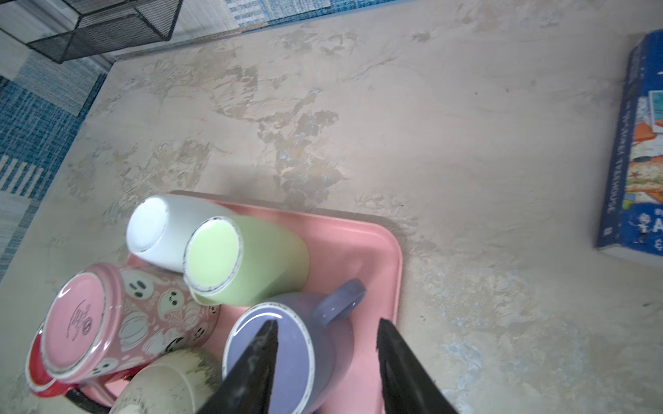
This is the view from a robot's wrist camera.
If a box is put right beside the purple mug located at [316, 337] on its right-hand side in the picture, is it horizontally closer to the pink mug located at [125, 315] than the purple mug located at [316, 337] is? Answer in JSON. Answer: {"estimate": "no"}
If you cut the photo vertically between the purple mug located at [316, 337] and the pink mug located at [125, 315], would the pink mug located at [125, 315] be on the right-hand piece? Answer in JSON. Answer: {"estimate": "no"}
